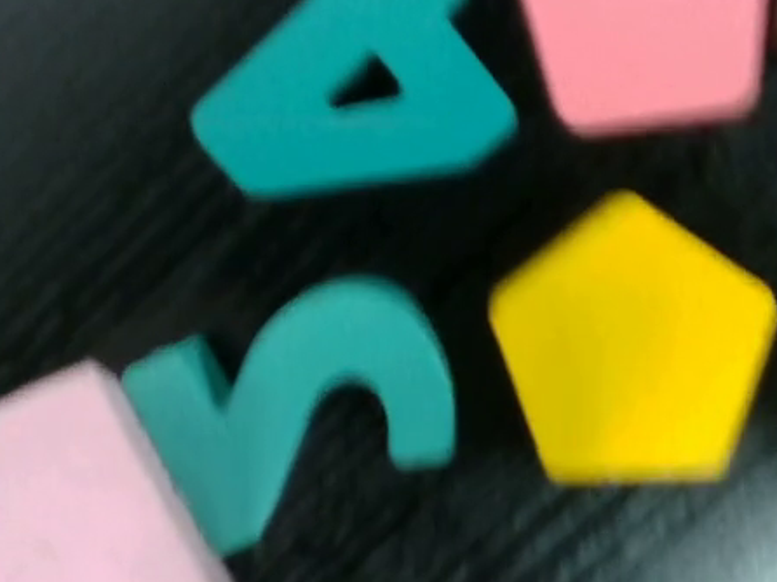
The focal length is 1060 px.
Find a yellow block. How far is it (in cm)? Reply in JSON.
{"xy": [633, 333], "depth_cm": 13.0}
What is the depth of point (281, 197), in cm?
13.1
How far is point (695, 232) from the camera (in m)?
0.13
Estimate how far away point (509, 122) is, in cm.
12.8
